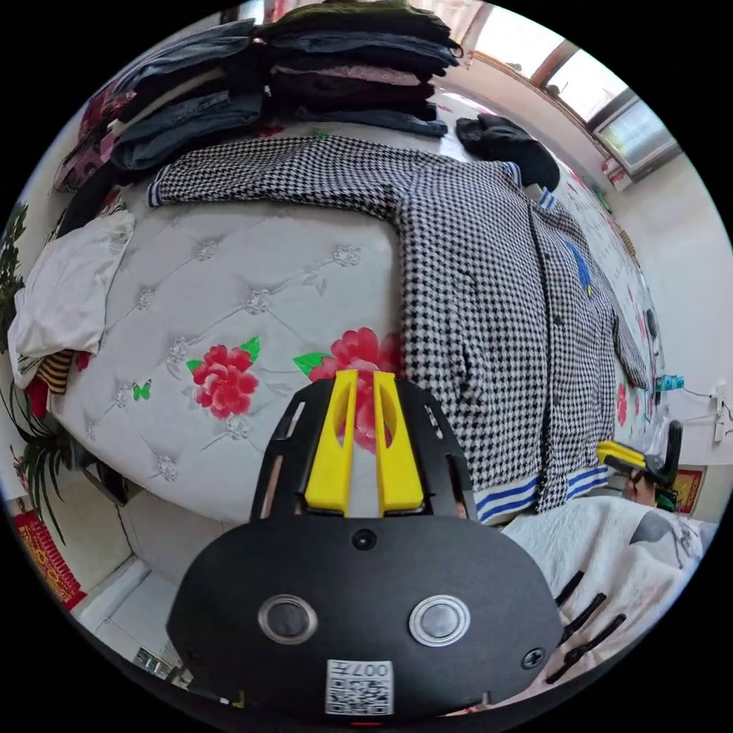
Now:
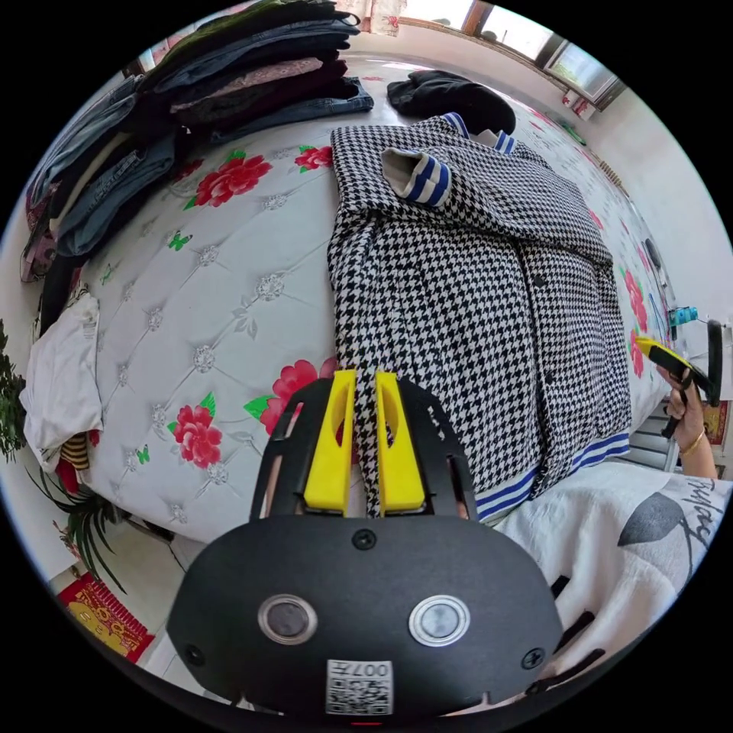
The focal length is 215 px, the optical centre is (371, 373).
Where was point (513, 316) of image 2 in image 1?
[537, 340]
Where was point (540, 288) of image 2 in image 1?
[558, 326]
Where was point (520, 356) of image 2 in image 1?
[538, 373]
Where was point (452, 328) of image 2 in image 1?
[491, 335]
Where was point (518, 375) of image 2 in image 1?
[535, 388]
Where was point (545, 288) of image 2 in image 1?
[562, 327]
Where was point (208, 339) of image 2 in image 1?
[268, 284]
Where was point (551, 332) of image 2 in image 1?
[562, 363]
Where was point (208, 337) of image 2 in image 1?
[269, 282]
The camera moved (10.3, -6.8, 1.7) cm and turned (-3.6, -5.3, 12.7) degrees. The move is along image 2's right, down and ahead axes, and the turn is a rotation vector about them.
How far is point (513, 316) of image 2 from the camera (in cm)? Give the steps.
In image 1: (537, 340)
Lens distortion: too large to triangulate
Estimated depth ≈ 27.7 cm
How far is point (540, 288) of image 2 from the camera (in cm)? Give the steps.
In image 1: (558, 326)
Lens distortion: too large to triangulate
Estimated depth ≈ 30.3 cm
